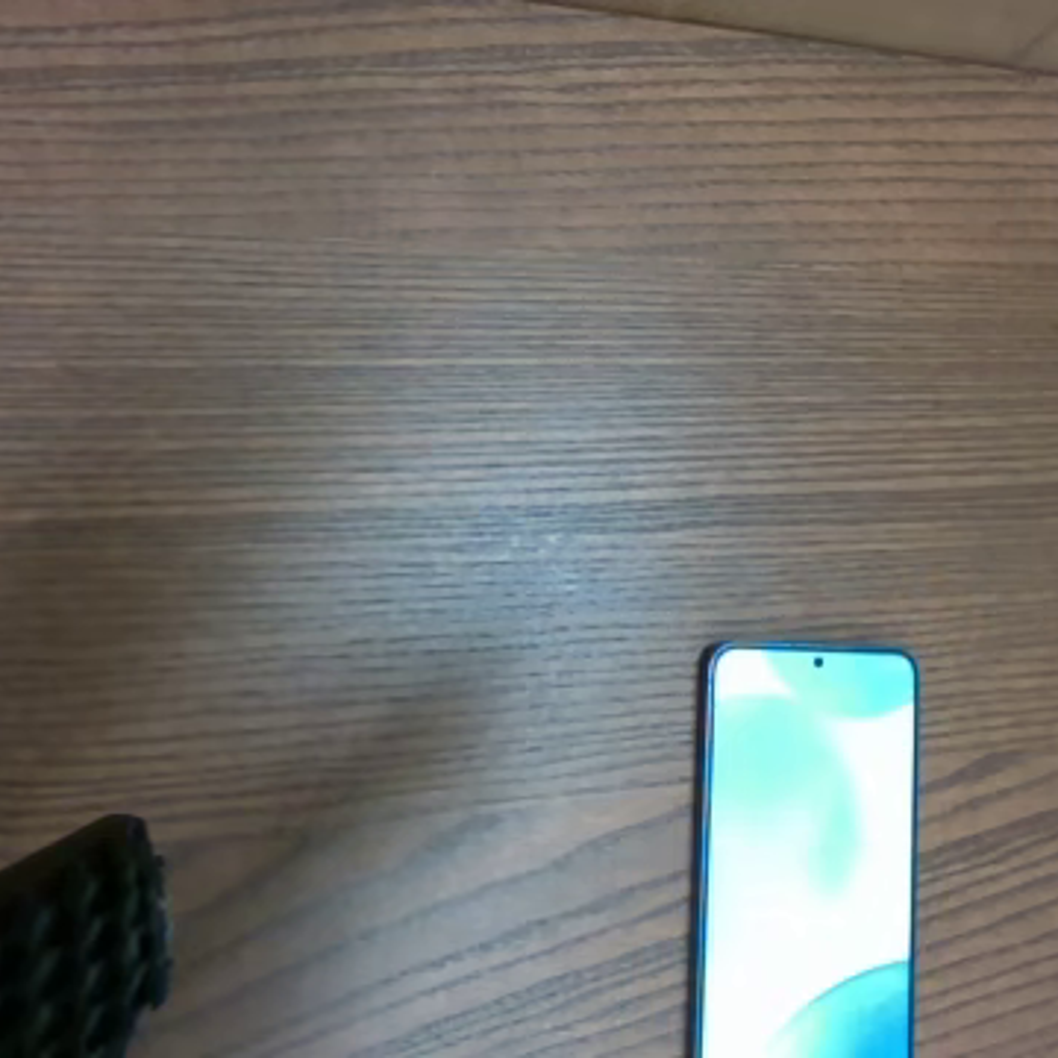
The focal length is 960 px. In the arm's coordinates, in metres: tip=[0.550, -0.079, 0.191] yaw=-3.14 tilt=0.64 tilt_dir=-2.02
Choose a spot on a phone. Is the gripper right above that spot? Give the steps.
Phone: at (812, 706)
Going straight down, the gripper lands at: (411, 713)
Gap right in the picture ≈ 0.125 m
Gap up in the picture ≈ 0.002 m
Picture right, in the arm's axes = (cos(yaw), sin(yaw)) = (cos(-3.14), sin(-3.14)) = (-1.000, -0.002)
Picture up, in the arm's axes = (-sin(yaw), cos(yaw)) = (0.002, -1.000)
Move = gap right × picture right + gap up × picture up = 0.125 × (-1.000, -0.002) + 0.002 × (0.002, -1.000) = (-0.125, -0.002) m
Goal = tip + move = (0.550, -0.079) + (-0.125, -0.002) = (0.425, -0.081) m
Distance to move = √((-0.125)² + (-0.002)²) = 0.125 m
Lined up (within 0.02 m)? 0.125 ≥ 0.02, so no
